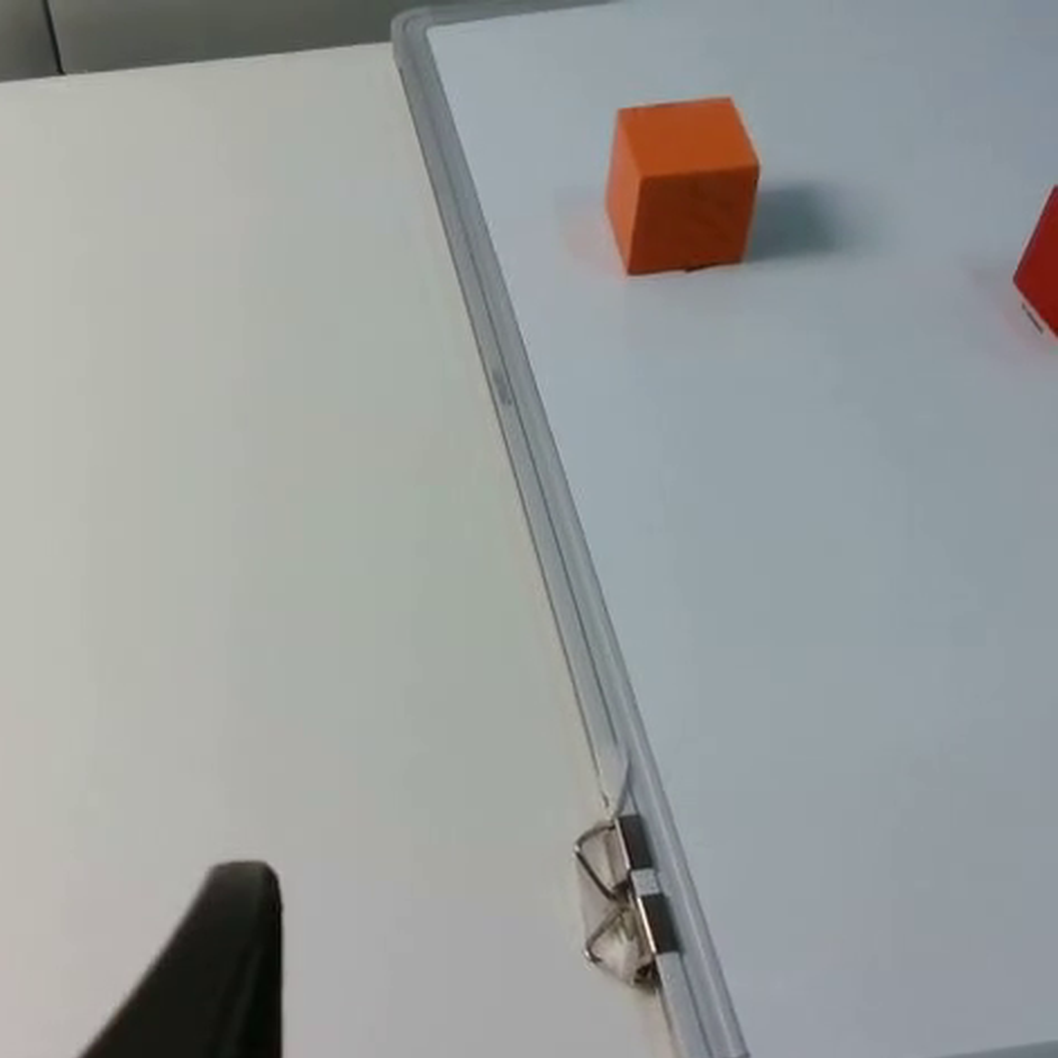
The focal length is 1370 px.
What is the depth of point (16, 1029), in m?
0.406
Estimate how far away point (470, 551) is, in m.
0.513
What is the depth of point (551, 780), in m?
0.449
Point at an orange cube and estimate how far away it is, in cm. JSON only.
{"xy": [686, 162], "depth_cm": 55.6}
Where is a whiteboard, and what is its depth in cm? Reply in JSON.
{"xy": [805, 436], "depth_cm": 53.3}
